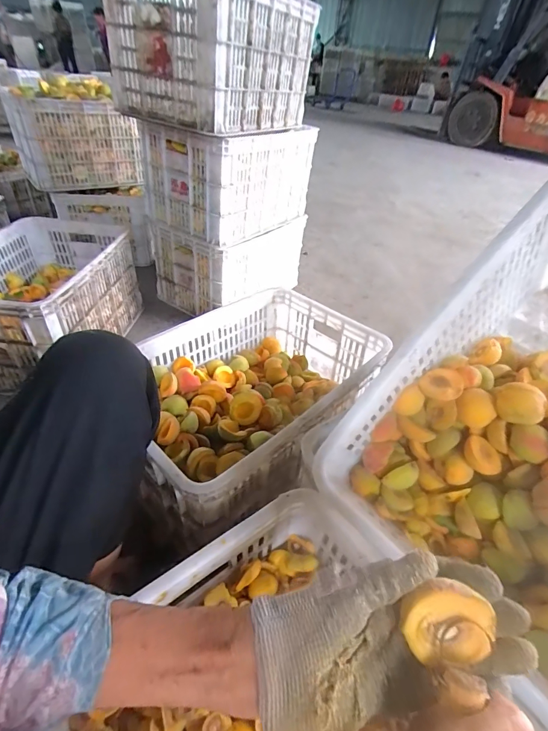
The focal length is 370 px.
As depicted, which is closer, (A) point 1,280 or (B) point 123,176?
(A) point 1,280

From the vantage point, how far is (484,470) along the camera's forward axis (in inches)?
18.42

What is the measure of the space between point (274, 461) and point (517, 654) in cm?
39.7

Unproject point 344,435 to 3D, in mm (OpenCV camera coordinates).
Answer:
(87, 86, 451)

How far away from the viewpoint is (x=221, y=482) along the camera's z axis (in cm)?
48.3

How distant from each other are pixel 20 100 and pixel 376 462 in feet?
4.644

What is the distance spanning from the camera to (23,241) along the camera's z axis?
108.2 cm

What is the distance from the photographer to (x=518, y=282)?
1.819ft

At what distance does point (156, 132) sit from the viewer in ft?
3.148

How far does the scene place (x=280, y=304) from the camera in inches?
35.88

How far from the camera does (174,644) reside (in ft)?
0.760

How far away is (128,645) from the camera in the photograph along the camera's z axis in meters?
0.235

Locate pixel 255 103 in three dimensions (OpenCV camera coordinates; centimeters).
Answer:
(-4.7, -65.2, 91.0)

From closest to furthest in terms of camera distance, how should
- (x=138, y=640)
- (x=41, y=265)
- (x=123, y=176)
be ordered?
1. (x=138, y=640)
2. (x=41, y=265)
3. (x=123, y=176)

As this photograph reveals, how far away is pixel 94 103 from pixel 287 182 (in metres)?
0.683

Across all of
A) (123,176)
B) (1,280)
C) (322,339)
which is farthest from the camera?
(123,176)

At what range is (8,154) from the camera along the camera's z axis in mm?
1577

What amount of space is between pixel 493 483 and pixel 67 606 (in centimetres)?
47.1

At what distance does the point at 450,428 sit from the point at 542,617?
0.704 feet

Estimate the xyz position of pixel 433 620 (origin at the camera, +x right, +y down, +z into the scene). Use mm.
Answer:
(97, 155, 223)

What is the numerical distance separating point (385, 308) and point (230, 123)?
0.952 m

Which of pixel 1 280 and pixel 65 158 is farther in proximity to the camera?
pixel 65 158

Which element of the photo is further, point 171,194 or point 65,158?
point 65,158
